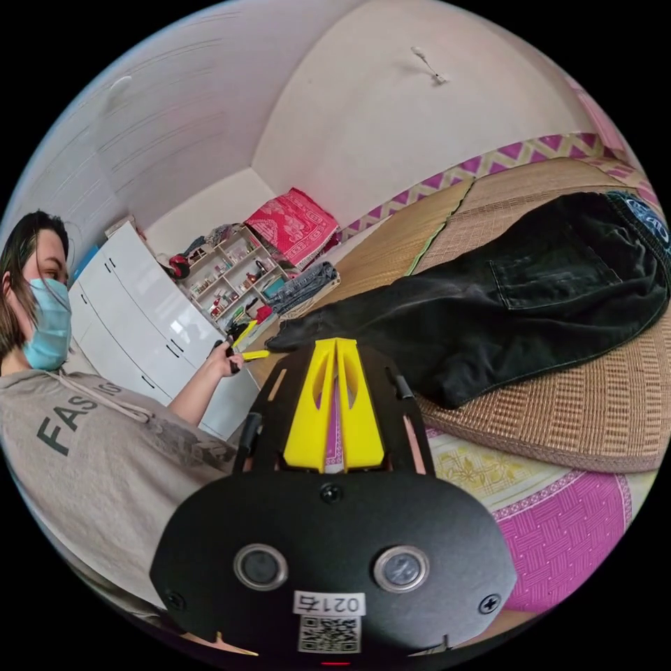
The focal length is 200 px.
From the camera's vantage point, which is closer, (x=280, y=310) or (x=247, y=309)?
(x=280, y=310)

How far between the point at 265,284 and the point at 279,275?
31.7 centimetres

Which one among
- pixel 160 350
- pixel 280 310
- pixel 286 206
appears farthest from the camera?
pixel 286 206

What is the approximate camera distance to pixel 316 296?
1199mm

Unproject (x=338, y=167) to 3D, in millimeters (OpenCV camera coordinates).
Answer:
(34, -2705, 2327)

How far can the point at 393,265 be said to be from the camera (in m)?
0.780

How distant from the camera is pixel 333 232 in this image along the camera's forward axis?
10.625 feet

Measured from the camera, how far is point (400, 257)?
79.3cm

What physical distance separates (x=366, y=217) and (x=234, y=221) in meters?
2.428

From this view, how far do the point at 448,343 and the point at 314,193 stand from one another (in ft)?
12.639

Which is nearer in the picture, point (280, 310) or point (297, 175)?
point (280, 310)

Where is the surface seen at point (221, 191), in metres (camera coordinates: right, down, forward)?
(-2.250, -3.009, 2.814)

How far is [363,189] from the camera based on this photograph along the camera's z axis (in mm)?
2445

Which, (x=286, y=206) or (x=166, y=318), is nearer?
(x=166, y=318)

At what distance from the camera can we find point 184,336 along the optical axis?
231.4 cm

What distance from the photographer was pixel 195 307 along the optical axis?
2.417 meters

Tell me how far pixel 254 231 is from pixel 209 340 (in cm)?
200.6

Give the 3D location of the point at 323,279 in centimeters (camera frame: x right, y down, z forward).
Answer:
(-7.6, -40.7, 118.6)

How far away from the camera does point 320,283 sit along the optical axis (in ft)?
3.928

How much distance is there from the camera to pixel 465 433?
0.733 ft

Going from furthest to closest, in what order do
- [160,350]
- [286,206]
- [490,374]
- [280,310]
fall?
[286,206], [160,350], [280,310], [490,374]

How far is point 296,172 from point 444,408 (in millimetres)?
4151

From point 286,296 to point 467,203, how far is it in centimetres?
128.1
